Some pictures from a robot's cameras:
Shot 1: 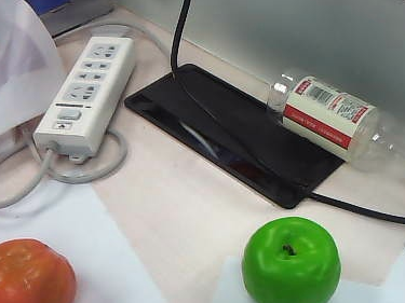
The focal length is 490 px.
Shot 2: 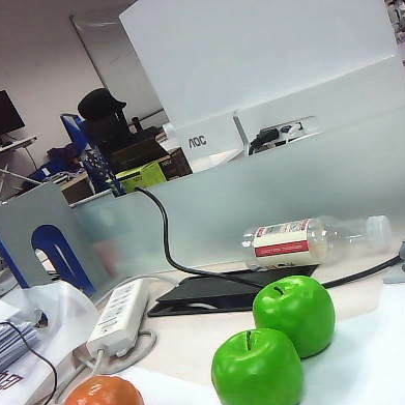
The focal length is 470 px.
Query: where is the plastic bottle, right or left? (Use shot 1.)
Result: right
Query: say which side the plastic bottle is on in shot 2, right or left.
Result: right
